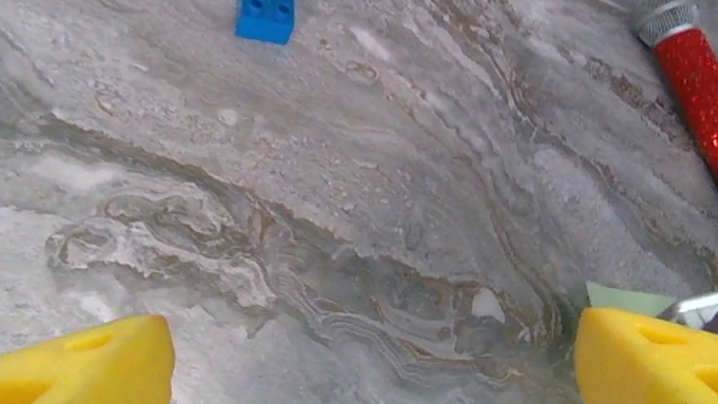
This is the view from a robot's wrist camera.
The forward distance from the fingertips along the approach axis to the small blue studded brick is 25.9 centimeters.
Laterally, the small blue studded brick lies away from the gripper tips by 6.1 centimeters to the left.
